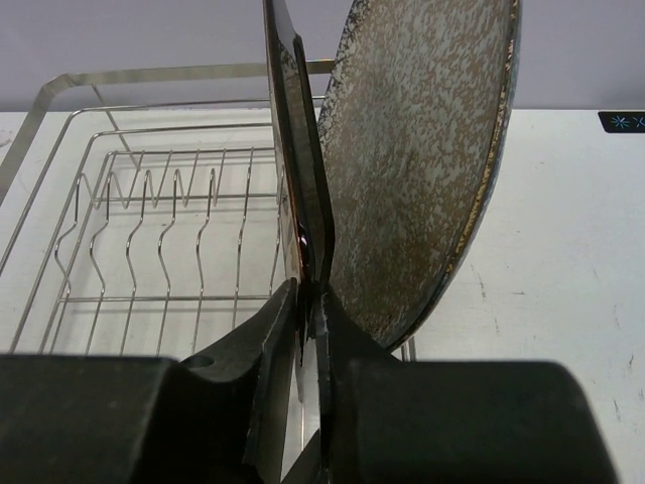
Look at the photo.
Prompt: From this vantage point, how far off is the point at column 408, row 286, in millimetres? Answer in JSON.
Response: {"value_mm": 193}

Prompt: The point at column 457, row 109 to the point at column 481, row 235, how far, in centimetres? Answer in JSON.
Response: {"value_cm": 23.9}

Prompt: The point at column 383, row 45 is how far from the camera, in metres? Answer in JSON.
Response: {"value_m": 0.273}

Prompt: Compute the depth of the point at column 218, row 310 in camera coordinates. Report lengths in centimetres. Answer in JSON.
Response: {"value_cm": 36.3}

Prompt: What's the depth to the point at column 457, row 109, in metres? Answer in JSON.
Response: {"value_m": 0.172}

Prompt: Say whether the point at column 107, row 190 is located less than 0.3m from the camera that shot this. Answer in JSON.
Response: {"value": false}

